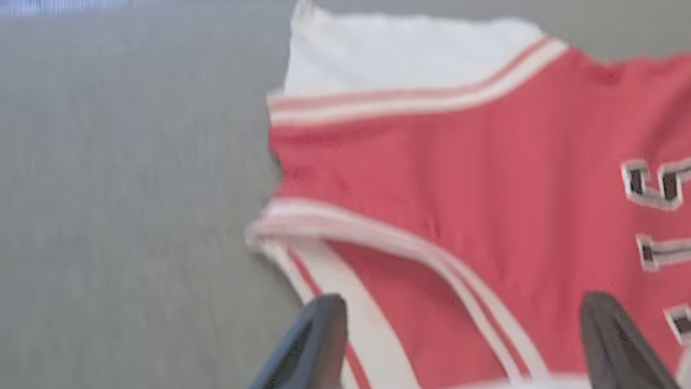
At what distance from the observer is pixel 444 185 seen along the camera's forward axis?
0.775 feet

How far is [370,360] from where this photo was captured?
0.181 metres

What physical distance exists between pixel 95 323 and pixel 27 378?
0.023m

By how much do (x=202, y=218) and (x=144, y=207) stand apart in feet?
0.068

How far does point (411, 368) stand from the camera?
179 mm

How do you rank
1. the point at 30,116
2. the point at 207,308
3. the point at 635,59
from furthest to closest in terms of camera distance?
the point at 635,59
the point at 30,116
the point at 207,308

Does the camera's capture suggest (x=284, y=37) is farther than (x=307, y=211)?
Yes

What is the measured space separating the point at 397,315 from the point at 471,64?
16.8 cm

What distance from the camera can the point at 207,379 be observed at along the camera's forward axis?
180 millimetres

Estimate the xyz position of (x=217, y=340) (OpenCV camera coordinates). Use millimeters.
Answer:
(-39, 45, 189)

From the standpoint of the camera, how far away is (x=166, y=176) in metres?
0.243

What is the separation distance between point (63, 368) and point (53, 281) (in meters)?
0.033

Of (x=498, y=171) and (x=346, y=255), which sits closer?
(x=346, y=255)

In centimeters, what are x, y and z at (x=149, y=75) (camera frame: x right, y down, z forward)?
(-8.6, -5.2, 29.7)

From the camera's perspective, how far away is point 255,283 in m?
0.206

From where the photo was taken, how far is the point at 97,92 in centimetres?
28.5

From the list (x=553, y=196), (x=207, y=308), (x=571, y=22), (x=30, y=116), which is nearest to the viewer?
(x=207, y=308)

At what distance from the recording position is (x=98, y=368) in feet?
0.600

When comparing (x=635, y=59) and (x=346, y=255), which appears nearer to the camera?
(x=346, y=255)

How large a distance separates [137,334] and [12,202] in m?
0.077

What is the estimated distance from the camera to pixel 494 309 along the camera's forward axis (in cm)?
19.2

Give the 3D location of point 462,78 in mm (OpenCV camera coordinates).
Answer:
(58, -58, 301)
